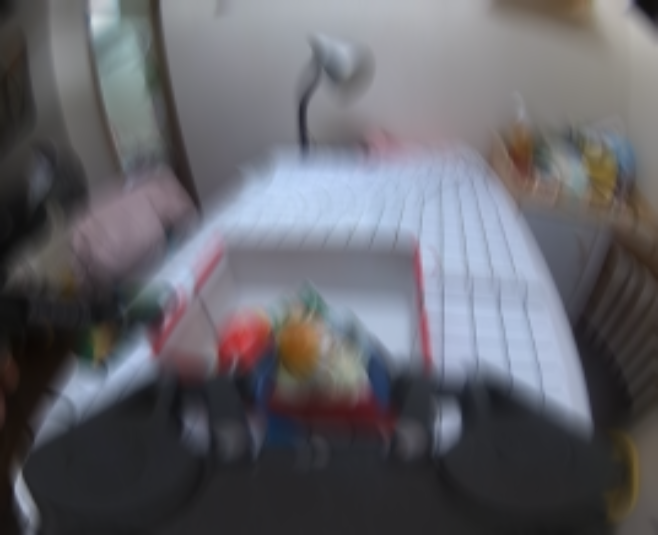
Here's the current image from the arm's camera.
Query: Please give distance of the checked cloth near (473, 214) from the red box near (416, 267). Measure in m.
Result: 0.400 metres
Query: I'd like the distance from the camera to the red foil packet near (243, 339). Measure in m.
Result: 0.331 metres
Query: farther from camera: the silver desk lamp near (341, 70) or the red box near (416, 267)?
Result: the silver desk lamp
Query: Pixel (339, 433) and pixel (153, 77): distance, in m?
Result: 3.321 metres
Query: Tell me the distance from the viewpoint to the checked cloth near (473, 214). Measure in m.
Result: 0.642 metres
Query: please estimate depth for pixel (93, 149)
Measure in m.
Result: 1.515 metres
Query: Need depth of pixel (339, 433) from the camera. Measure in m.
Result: 0.304 metres
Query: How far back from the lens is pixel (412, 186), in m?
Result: 0.757 metres
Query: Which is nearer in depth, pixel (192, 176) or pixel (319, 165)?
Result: pixel (319, 165)
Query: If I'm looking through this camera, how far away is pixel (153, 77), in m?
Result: 2.183 metres
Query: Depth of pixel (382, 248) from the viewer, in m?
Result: 0.396 metres
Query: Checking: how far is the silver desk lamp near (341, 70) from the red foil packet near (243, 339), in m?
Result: 0.664 metres
